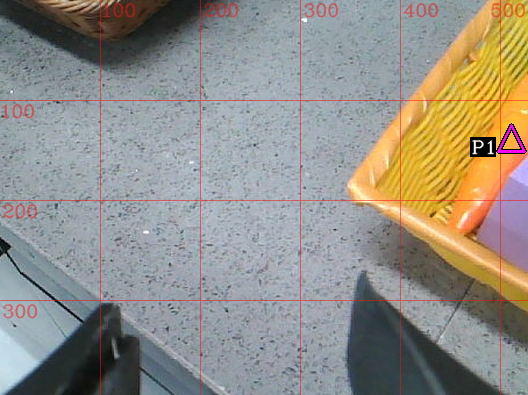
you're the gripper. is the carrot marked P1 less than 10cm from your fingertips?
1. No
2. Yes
1.
